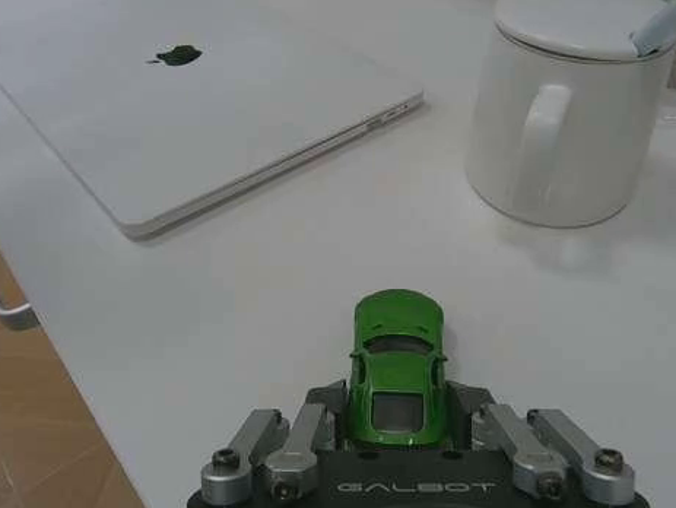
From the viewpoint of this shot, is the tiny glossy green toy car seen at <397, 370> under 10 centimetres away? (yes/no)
No
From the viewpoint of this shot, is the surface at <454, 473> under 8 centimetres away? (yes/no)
No
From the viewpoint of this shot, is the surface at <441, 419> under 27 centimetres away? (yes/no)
Yes
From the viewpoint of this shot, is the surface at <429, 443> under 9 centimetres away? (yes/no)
No
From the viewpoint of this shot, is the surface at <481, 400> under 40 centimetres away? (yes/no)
Yes
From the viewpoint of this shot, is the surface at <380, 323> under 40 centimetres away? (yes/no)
Yes
